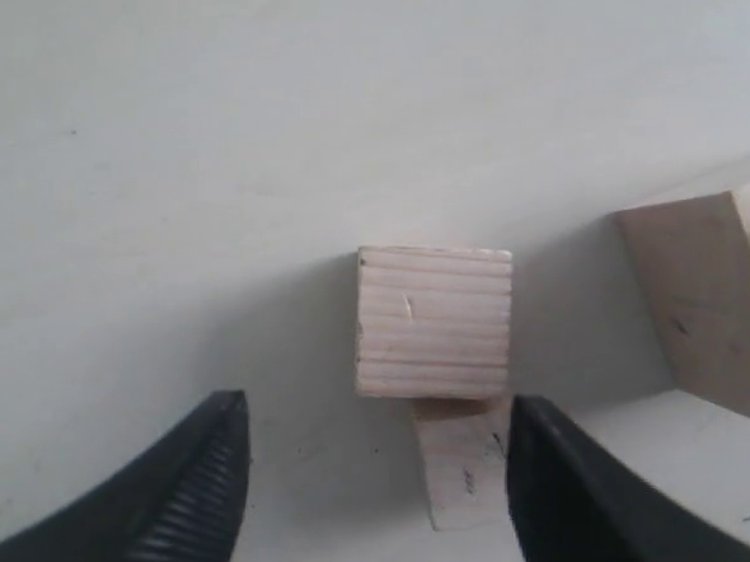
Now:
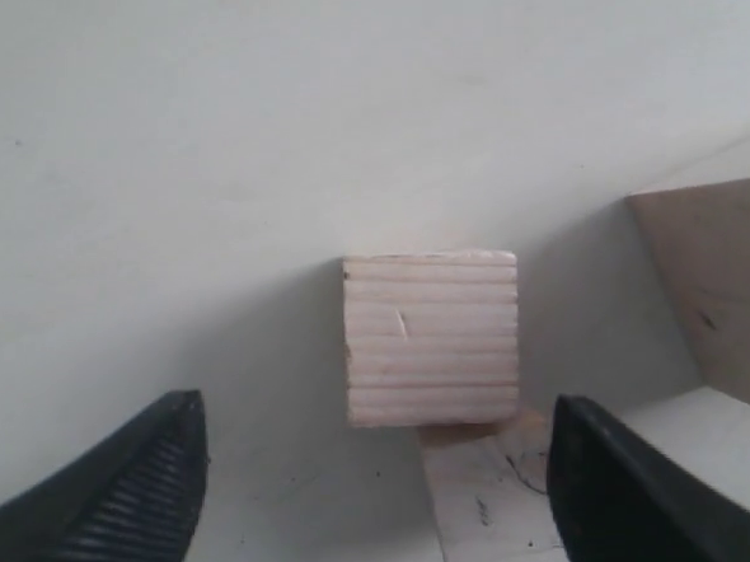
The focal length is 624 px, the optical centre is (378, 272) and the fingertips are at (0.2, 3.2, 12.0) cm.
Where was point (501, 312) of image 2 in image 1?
[496, 302]
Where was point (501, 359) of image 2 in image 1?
[494, 343]
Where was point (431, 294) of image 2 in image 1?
[435, 283]
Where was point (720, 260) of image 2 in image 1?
[691, 269]
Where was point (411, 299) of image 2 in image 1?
[418, 285]
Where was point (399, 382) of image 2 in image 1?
[403, 358]
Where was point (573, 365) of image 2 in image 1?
[560, 362]
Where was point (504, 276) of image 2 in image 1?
[500, 271]
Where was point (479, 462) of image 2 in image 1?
[468, 436]
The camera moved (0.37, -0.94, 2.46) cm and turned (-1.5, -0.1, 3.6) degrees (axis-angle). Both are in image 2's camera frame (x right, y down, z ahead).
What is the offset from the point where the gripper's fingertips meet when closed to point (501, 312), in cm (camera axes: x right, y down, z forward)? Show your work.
Match in image 1: (496, 302)
Lens distortion: small
Without the rotation = (496, 302) rotated by (1.5, 0.1, -3.6) degrees = (498, 278)
Parallax in y = 278 - 312 = -34 px
Pixels from centre = 278 - 272 = 6 px
Depth = (focal length × move down - pixels from centre × move ahead) / parallax = (624 × (-0.94) - 6 × 2.46) / (-34) = (-586.56 - 14.76) / (-34) = -601.32 / (-34) = 17.7 cm
Right of the camera = (x - centre x) × depth / focal length = (501 - 378) × 17.7 / 624 = 3.5 cm
Down from the camera = (y - centre y) × depth / focal length = (312 - 272) × 17.7 / 624 = 1.1 cm
From the fingertips = (right, down, depth) - fingertips = (3.5, 1.1, 17.7) - (0.2, 3.2, 12.0) = (3.3, -2.1, 5.7) cm
Between the fingers? no
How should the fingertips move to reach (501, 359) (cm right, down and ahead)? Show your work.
Match in image 1: (494, 343)
Lens distortion: small
Without the rotation = (494, 343) rotated by (1.5, 0.1, -3.6) degrees = (499, 319)
Parallax in y = 319 - 359 = -40 px
Pixels from centre = 319 - 272 = 47 px
Depth = (focal length × move down - pixels from centre × move ahead) / parallax = (624 × (-0.94) - 47 × 2.46) / (-40) = (-586.56 - 115.62) / (-40) = -702.18 / (-40) = 17.6 cm
Right of the camera = (x - centre x) × depth / focal length = (501 - 378) × 17.6 / 624 = 3.5 cm
Down from the camera = (y - centre y) × depth / focal length = (359 - 272) × 17.6 / 624 = 2.5 cm
From the fingertips = (right, down, depth) - fingertips = (3.5, 2.5, 17.6) - (0.2, 3.2, 12.0) = (3.3, -0.7, 5.6) cm
Between the fingers? no
